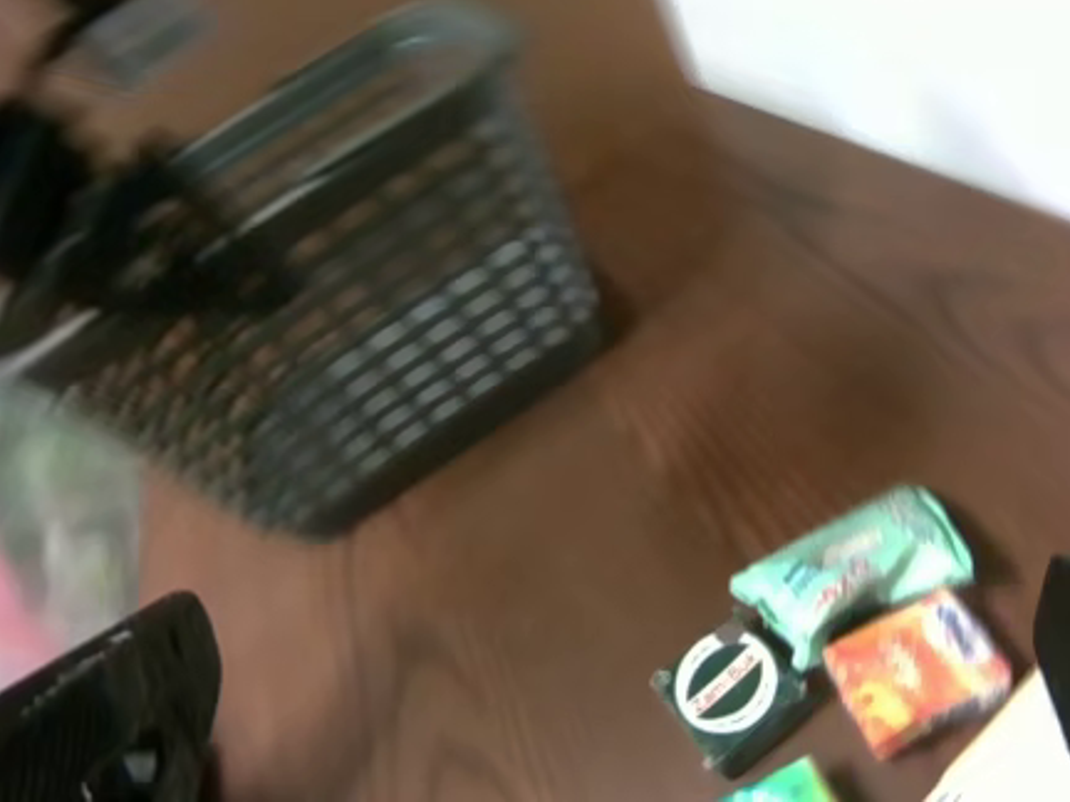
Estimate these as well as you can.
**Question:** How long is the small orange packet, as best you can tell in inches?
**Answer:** 3.0

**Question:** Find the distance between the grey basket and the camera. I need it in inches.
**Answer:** 23.1

